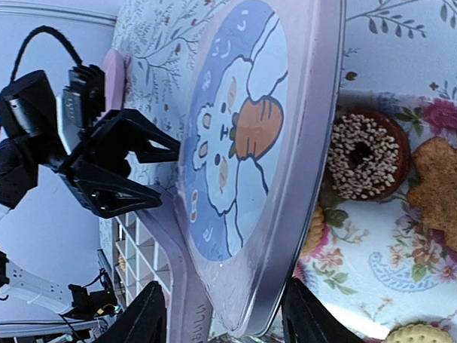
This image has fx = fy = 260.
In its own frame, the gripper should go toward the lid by 14 millimeters right and 48 millimeters up.
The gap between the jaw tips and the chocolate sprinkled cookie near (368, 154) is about 85 millimeters.
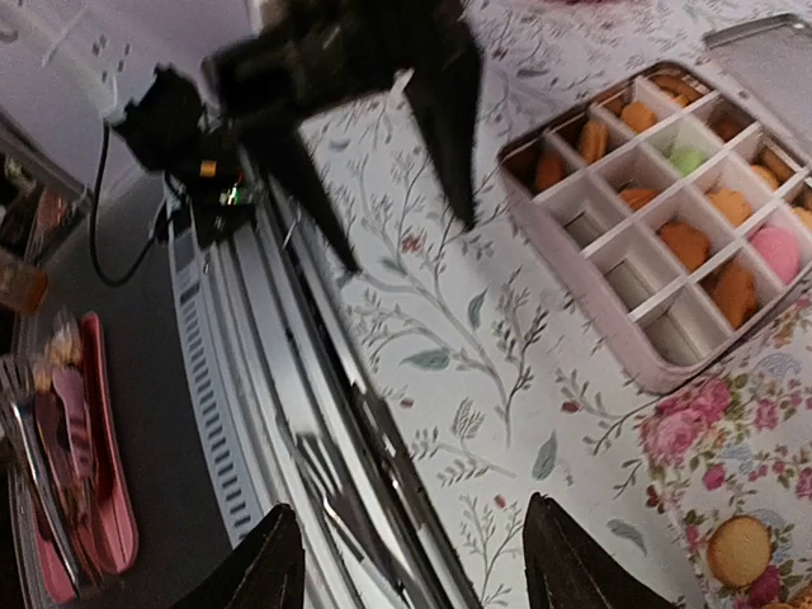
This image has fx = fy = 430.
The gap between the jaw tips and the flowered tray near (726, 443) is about 211 millimeters.
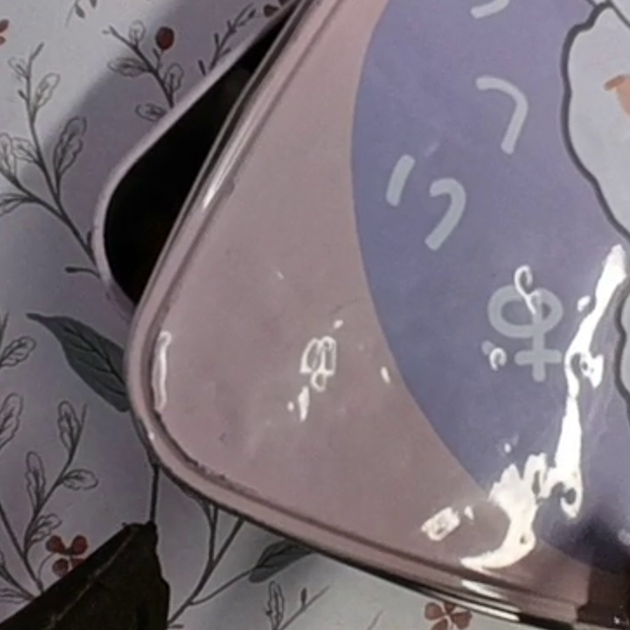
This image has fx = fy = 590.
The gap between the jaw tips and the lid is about 54 millimeters.
